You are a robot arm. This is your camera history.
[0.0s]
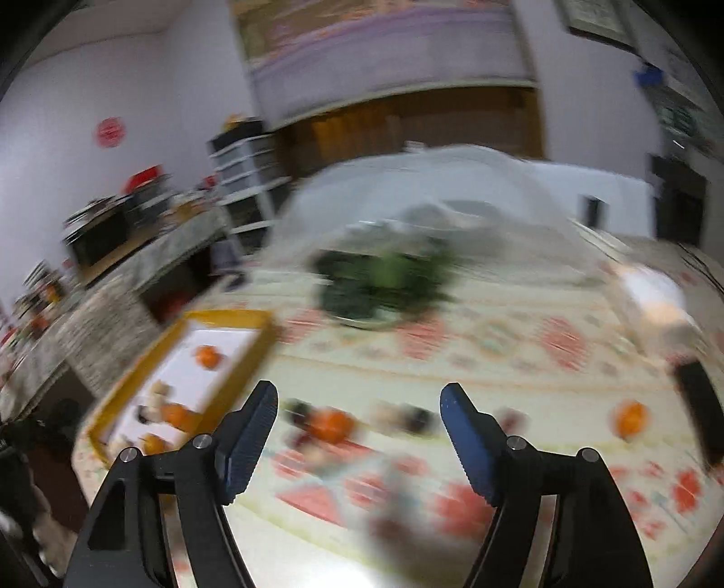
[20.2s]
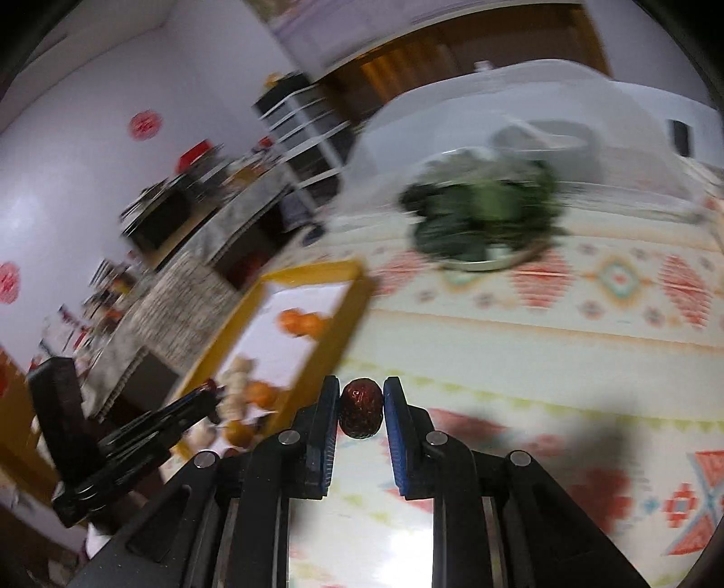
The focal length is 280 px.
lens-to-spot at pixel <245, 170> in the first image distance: 1353 mm
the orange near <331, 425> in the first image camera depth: 236 mm
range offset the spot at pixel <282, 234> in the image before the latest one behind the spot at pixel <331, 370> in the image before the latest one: 258 mm
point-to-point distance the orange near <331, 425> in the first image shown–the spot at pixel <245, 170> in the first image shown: 1575 mm
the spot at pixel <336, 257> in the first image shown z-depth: 437 mm
